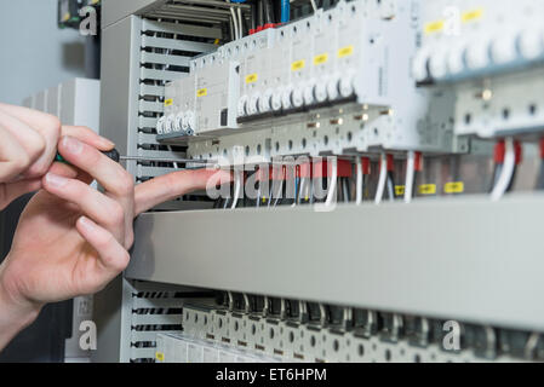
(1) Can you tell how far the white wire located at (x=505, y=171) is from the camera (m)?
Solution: 0.847 metres
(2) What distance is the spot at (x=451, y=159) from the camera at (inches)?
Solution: 38.2 inches
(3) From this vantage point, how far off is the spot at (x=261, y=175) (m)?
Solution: 1.119 metres
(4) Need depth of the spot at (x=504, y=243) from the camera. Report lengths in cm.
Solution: 72.6 centimetres
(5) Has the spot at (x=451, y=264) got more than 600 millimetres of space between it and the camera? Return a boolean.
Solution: True
